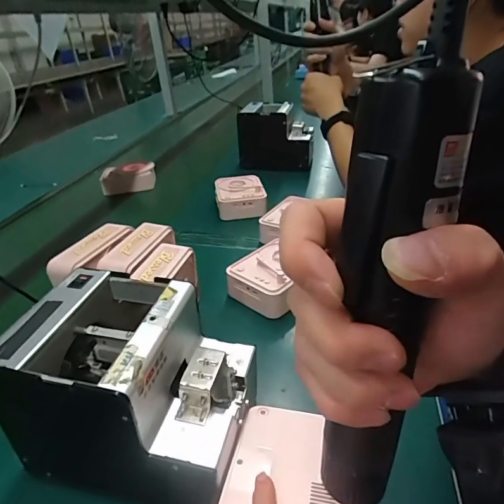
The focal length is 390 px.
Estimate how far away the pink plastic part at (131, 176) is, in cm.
99.8
